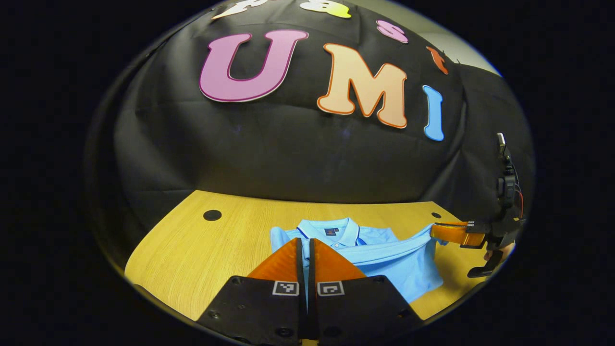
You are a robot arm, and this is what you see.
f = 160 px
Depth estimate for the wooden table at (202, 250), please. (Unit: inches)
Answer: 8.7
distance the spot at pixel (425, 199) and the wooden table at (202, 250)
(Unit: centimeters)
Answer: 82.2
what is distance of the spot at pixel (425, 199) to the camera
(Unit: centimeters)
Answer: 54.6
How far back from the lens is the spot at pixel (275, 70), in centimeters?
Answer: 30.5
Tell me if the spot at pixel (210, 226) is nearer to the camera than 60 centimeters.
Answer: yep
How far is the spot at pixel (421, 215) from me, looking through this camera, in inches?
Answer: 18.3
